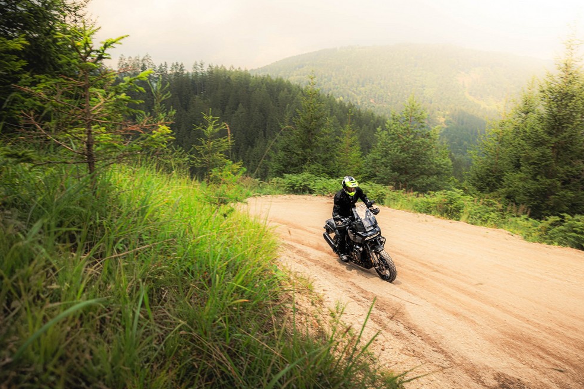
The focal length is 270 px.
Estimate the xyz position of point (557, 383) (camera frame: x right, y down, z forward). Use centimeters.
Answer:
(270, 193, 280)

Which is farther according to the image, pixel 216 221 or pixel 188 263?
pixel 216 221

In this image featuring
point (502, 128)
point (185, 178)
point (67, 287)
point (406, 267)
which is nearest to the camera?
point (67, 287)

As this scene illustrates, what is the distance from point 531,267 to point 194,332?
688cm

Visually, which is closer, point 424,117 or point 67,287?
point 67,287

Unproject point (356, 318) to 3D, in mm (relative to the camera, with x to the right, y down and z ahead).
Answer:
(807, 1551, 3427)

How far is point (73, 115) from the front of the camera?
247 centimetres

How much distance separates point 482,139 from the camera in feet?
69.1

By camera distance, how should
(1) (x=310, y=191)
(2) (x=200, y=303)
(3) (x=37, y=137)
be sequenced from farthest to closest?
(1) (x=310, y=191) → (3) (x=37, y=137) → (2) (x=200, y=303)

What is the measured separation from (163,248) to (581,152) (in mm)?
16309

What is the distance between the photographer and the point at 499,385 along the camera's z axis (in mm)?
2721

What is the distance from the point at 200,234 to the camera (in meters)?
2.71

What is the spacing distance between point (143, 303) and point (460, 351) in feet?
11.3

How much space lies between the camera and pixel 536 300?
4397 mm

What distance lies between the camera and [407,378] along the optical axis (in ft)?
8.64

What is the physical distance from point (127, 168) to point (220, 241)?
1.68 metres

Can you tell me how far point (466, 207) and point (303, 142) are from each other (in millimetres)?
13067

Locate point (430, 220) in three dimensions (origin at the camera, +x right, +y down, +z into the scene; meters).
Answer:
(4.98, 0.95, 9.91)

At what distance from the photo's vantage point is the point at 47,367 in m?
1.04

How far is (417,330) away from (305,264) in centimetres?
208

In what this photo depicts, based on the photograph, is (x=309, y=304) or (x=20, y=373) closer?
(x=20, y=373)

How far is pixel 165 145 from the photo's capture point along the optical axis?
133 inches

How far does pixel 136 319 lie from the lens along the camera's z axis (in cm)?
149
